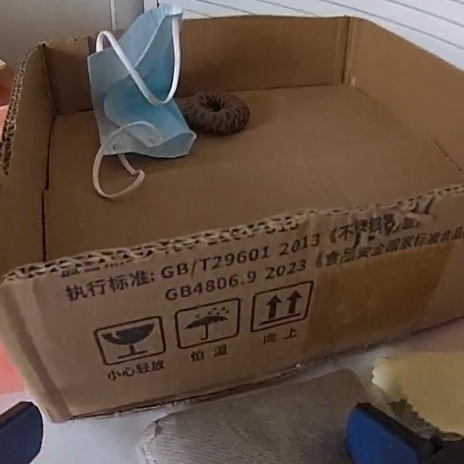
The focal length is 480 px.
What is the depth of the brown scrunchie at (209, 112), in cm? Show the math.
True size ~ 4.2 cm
Opposite edges: (182, 113), (249, 113)
Size in pixels = 249 - 182 = 67 px
Distance from the camera = focal length * true size / size in pixels = 480 * 4.2 / 67 = 30.1 cm
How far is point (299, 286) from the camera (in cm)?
14.2
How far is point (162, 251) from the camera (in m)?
0.119
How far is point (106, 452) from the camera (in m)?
0.163
